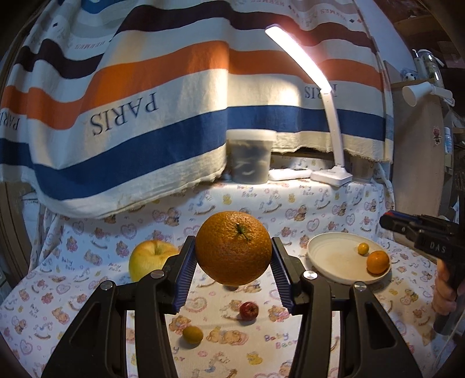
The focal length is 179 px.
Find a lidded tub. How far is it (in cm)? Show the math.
Position in the image: (250, 155)
Endpoints: (250, 184), (252, 129)
Size in the image = √((252 − 250)² + (184 − 129)²) = 55 px
Real size ≈ 10.6 cm
Depth = focal length × real size ÷ size in the image = 179 × 10.6 ÷ 55 = 34.5 cm
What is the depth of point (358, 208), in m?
0.396
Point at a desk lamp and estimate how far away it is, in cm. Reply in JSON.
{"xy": [331, 122], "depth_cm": 35.1}
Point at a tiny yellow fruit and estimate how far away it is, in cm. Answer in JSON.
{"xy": [363, 248], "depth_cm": 30.2}
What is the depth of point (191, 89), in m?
0.247
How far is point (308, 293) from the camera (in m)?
0.065
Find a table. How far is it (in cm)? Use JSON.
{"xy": [291, 209], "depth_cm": 35.4}
